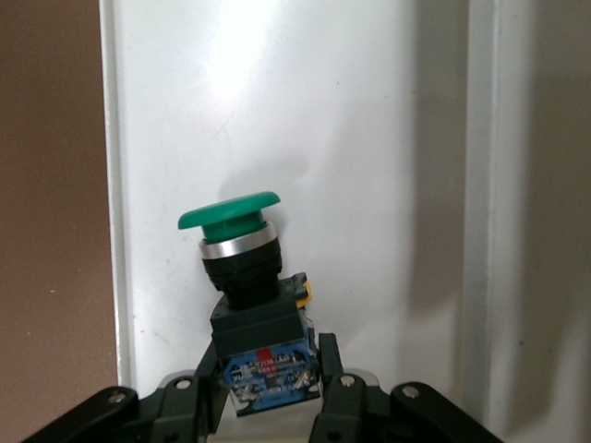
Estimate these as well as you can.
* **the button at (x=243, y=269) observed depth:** 12.8 centimetres
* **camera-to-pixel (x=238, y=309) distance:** 12.7 centimetres
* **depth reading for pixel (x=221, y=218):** 12.2 centimetres
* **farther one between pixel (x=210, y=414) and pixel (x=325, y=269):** Pixel (x=325, y=269)
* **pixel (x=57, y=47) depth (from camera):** 23.1 centimetres
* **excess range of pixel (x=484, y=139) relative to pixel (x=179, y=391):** 5.2 centimetres
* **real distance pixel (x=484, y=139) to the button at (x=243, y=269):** 12.5 centimetres
